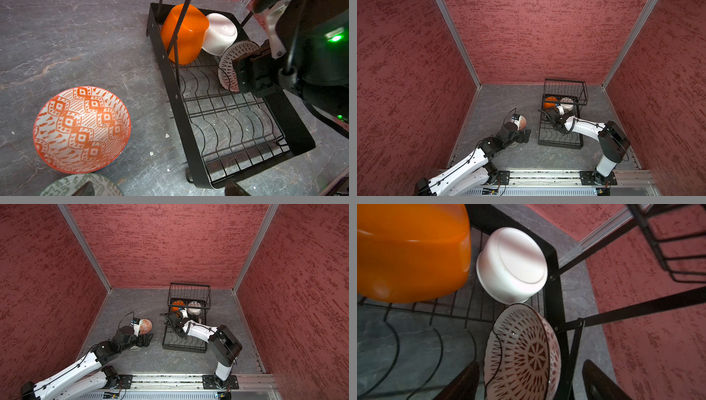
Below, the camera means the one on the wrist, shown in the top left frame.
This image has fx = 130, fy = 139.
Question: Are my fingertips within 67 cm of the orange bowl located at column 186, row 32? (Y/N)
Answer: Y

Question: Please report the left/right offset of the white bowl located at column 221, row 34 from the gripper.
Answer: 16.3 cm to the right

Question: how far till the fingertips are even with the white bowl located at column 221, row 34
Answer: 32.1 cm

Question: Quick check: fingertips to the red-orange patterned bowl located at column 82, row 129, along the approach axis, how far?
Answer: 12.5 cm

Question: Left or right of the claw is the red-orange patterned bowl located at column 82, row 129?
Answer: left

